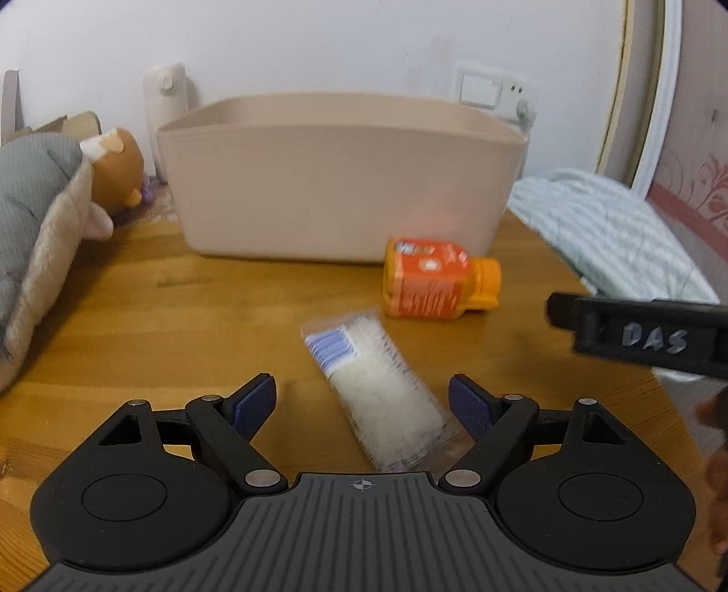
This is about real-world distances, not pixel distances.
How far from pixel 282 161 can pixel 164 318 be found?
0.468 feet

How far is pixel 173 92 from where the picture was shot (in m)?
0.347

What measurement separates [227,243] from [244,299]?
5.5cm

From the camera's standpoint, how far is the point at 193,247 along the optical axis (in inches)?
10.60

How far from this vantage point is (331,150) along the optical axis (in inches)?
7.94

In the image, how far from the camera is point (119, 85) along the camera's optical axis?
0.351 metres

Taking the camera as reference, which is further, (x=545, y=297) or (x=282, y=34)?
(x=282, y=34)

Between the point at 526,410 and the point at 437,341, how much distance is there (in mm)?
135

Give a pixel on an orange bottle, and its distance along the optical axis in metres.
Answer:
(432, 278), 0.211 metres

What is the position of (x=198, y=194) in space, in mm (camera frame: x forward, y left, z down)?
(229, 127, -80)

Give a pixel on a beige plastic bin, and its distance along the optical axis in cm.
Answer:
(341, 182), 21.9 cm

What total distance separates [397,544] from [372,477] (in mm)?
19

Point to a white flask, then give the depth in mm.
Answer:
[166,109], 356 mm

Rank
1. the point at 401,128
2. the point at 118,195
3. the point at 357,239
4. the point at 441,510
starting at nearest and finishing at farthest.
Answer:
1. the point at 441,510
2. the point at 401,128
3. the point at 357,239
4. the point at 118,195

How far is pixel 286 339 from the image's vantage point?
21.7cm

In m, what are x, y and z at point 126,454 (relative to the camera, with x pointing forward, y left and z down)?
(0.058, 0.055, 0.036)

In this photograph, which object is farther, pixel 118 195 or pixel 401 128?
pixel 118 195

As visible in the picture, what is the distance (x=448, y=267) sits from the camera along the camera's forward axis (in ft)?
0.718

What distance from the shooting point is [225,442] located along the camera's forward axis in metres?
0.073

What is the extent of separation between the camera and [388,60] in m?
0.430
